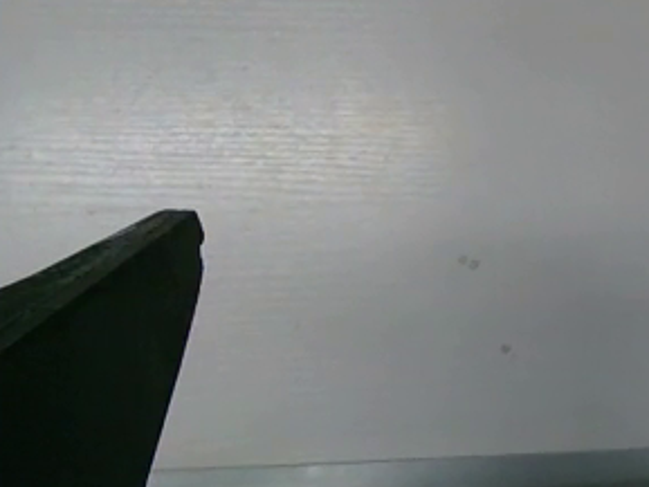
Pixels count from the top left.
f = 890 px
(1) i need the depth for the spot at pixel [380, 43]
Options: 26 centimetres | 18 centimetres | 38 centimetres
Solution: 38 centimetres
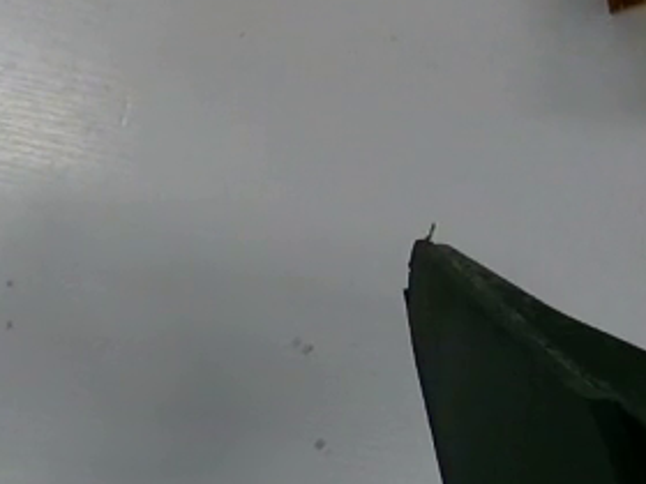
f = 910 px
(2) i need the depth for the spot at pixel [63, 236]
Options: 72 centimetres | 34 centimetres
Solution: 34 centimetres
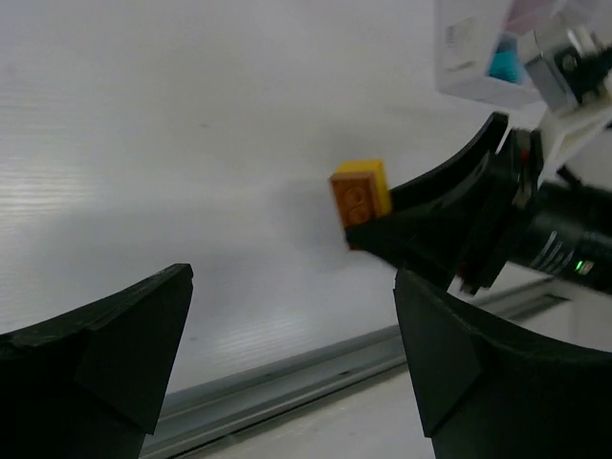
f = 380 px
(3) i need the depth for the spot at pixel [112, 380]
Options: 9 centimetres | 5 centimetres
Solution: 9 centimetres
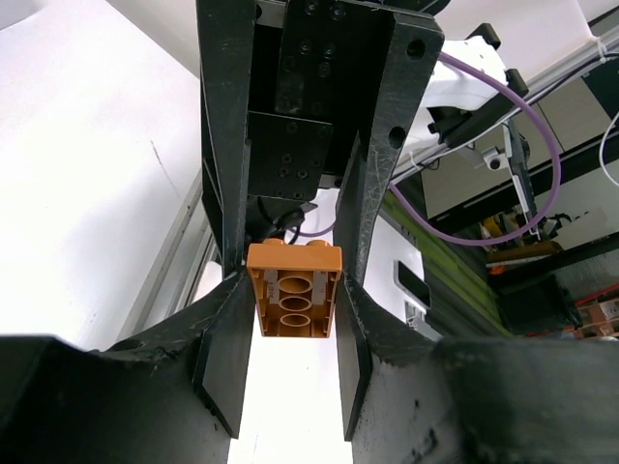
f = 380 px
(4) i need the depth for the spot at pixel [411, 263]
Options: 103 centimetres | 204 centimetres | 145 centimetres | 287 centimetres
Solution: 103 centimetres
